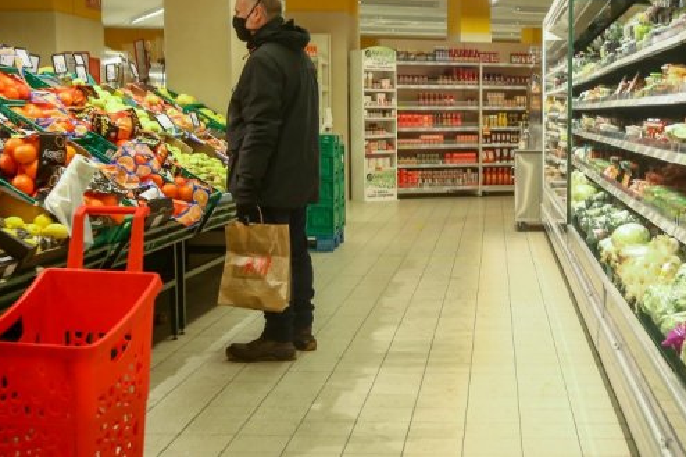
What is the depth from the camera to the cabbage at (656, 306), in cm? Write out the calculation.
Edge pixels: (657, 283), (657, 323)
True size parallel to the image plane ~ 14.6 cm
Size in pixels = 323 - 283 = 40 px
Focal length ~ 950 px
Distance from the camera = focal length * true size / size in pixels = 950 * 14.6 / 40 = 346.8 cm
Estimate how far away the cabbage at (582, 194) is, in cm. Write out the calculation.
Edge pixels: (570, 192), (597, 192)
True size parallel to the image plane ~ 19.6 cm
Size in pixels = 597 - 570 = 27 px
Distance from the camera = focal length * true size / size in pixels = 950 * 19.6 / 27 = 689.6 cm
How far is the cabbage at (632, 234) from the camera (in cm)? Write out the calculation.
Edge pixels: (611, 238), (648, 231)
True size parallel to the image plane ~ 19.2 cm
Size in pixels = sqrt((648 - 611)**2 + (238 - 231)**2) = 38 px
Distance from the camera = focal length * true size / size in pixels = 950 * 19.2 / 38 = 480.0 cm
